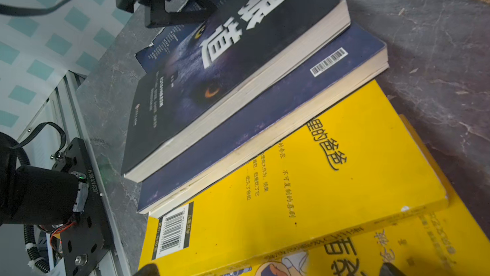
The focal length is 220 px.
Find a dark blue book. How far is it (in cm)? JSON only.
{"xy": [352, 59], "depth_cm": 14.2}
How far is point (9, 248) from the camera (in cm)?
35.8
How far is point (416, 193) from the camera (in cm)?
10.4
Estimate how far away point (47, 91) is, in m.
0.47
